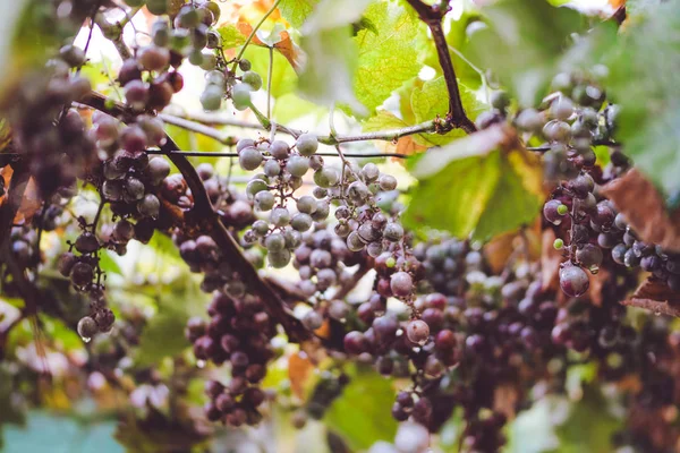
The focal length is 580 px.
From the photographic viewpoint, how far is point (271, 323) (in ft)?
2.20

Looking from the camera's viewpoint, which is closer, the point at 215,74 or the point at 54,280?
the point at 215,74

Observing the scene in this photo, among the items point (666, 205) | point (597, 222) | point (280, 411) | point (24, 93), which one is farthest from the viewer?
point (280, 411)

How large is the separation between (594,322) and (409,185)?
0.94ft

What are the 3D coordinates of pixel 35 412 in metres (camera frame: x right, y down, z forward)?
(-0.60, 0.37, 1.14)

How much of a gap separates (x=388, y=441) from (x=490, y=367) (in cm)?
21

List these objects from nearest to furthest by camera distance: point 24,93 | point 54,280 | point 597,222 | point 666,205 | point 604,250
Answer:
point 24,93 < point 666,205 < point 597,222 < point 604,250 < point 54,280

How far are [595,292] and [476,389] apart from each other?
22cm

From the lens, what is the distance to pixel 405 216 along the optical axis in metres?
0.38

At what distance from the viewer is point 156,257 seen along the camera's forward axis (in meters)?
0.91

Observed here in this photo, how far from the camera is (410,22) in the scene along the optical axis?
20.7 inches

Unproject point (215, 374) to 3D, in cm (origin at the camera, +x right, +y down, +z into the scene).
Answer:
(-21, 25, 99)

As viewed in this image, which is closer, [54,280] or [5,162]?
[5,162]

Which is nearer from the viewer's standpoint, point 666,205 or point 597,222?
point 666,205

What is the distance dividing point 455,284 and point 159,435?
1.76 feet

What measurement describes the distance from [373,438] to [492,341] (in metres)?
0.25

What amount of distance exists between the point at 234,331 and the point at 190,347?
0.19m

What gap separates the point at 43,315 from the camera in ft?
2.75

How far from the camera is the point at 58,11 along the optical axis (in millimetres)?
316

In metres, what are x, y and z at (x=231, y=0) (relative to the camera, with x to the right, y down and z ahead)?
(-0.13, -0.27, 0.69)

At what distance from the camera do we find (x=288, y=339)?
681mm

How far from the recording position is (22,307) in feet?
2.59

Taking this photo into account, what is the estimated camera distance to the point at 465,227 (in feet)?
1.19
